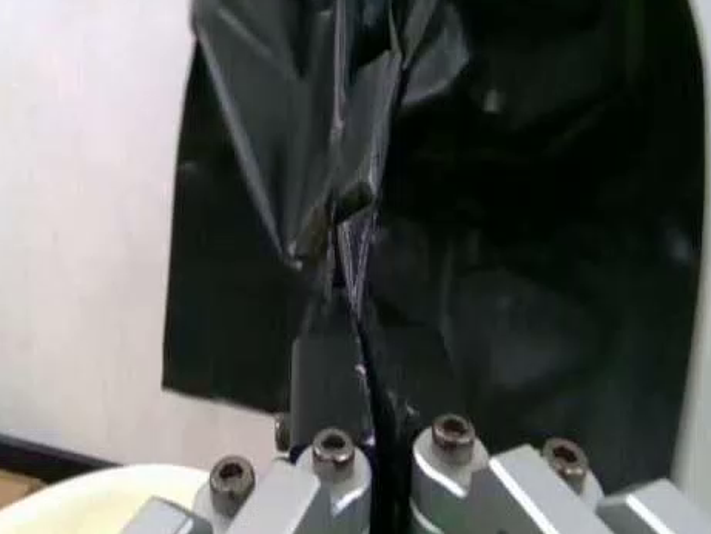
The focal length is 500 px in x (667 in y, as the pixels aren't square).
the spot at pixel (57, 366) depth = 632 millimetres
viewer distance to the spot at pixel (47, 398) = 655 millimetres
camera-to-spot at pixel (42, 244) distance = 582 millimetres
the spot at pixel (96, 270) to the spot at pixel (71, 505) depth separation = 278 millimetres
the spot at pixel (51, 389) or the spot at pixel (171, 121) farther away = the spot at pixel (51, 389)
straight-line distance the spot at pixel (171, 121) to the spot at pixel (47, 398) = 386 millimetres
